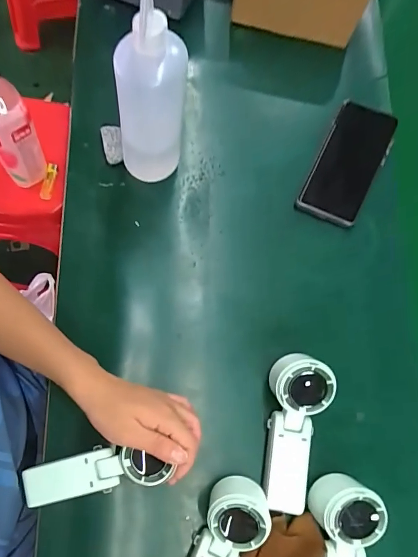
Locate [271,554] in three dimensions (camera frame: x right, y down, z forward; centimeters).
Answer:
(6.6, 28.3, 35.2)

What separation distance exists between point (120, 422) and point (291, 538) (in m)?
0.214

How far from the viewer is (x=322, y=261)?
516 mm

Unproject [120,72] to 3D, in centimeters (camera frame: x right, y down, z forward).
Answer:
(-9.4, -19.5, 42.4)

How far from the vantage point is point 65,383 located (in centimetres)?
35.5

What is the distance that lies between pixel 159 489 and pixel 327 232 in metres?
0.374

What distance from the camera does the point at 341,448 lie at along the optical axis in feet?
1.447

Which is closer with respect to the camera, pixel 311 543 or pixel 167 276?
pixel 311 543

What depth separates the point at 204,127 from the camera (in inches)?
22.39

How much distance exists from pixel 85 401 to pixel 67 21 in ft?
5.218

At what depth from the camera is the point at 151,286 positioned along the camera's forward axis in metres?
0.473

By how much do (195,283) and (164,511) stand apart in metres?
0.270

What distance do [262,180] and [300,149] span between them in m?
0.062

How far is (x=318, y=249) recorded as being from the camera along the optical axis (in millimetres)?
523

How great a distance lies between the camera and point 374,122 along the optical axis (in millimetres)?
594

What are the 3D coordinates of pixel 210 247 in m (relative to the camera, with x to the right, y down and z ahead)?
(-0.003, -0.032, 0.506)

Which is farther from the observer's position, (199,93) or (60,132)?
(60,132)

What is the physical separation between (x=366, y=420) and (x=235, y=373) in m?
0.157

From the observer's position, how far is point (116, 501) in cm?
35.7

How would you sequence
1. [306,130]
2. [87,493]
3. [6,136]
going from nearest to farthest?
1. [87,493]
2. [306,130]
3. [6,136]

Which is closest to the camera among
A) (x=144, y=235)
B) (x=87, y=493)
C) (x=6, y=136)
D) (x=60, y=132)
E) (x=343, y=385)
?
(x=87, y=493)

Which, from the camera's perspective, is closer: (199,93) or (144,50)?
(144,50)

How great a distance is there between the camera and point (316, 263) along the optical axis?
1.686 ft
